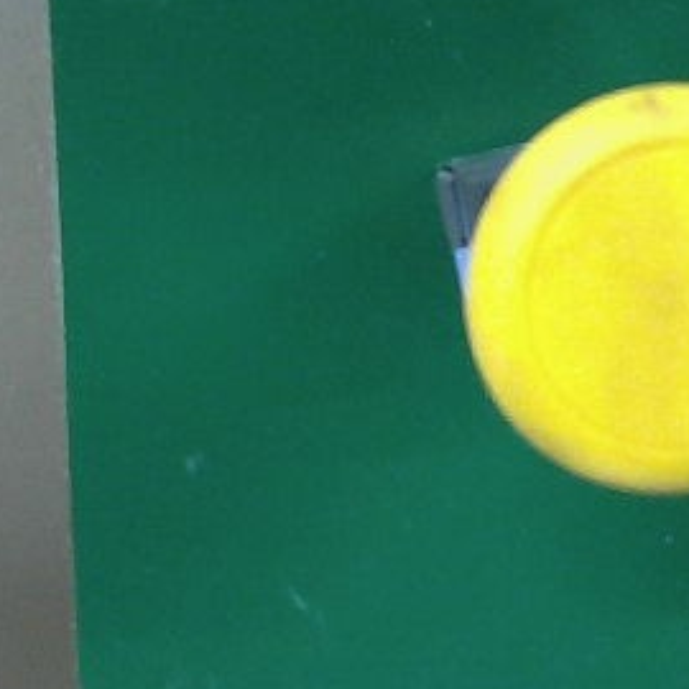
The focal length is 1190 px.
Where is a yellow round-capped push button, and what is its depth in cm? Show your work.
Pixel: (672, 264)
Endpoints: (671, 82), (671, 491)
Span in pixels = 491 - 82 = 409 px
Actual span ≈ 4.3 cm
Distance from the camera = focal length * actual span / span in pixels = 1190 * 4.3 / 409 = 12.5 cm
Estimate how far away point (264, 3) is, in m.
0.17
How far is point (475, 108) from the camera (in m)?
0.18
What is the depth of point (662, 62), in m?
0.18
